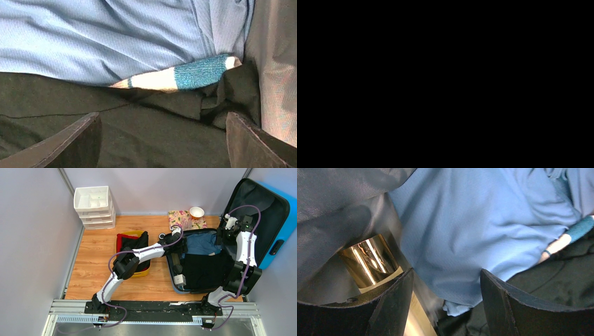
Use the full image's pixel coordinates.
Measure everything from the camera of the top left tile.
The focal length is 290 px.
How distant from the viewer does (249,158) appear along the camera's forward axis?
0.104 metres

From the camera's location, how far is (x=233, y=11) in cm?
20.7

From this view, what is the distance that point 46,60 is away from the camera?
10.04 inches

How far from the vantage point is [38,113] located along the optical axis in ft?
0.915

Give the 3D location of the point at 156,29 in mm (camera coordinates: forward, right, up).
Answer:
(239, 7, 46)

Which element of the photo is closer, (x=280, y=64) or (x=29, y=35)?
(x=280, y=64)

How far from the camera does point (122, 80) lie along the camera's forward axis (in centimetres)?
26.1

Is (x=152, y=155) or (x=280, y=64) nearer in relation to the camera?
(x=280, y=64)

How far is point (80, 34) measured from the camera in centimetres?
24.7

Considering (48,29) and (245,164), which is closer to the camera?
(245,164)

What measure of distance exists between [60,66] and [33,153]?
17.3 cm

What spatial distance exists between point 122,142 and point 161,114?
53mm

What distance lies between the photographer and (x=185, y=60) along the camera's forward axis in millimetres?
240

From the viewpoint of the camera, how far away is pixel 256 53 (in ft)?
0.686

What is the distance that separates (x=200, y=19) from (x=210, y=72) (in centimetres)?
4.2

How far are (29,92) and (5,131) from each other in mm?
58

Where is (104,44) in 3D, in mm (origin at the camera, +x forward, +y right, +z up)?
(247, -36, 33)

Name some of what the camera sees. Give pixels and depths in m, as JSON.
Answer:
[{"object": "black garment", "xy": [152, 166], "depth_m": 0.270}, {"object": "white-and-teal sock", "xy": [184, 75], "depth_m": 0.237}]
